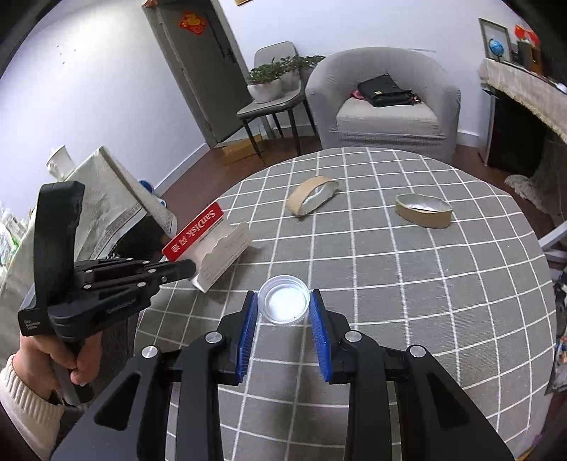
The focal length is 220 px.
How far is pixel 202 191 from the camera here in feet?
5.111

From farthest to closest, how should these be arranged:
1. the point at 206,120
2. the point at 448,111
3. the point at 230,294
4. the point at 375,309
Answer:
1. the point at 206,120
2. the point at 448,111
3. the point at 230,294
4. the point at 375,309

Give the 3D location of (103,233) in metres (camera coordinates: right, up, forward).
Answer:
(-0.578, 0.020, 0.522)

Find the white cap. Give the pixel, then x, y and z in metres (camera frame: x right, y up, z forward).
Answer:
[284, 300], at (0.000, -0.035, 0.121)

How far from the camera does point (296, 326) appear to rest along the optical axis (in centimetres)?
16.8

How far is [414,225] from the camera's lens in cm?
19.4

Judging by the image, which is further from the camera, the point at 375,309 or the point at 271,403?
the point at 375,309

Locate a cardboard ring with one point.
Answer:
(312, 196)

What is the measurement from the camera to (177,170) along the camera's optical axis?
1957 mm

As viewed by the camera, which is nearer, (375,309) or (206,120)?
(375,309)

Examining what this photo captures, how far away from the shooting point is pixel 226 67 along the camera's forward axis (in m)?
1.987

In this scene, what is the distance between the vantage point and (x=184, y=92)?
173.3 cm

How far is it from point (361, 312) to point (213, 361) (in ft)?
0.415

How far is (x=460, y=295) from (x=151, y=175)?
87.32 inches

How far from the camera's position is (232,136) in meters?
2.317

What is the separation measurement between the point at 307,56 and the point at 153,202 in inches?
49.36

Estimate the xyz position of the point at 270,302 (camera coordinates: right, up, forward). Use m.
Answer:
(-0.007, -0.036, 0.122)

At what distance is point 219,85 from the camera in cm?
202.0

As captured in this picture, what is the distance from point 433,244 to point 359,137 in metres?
0.873
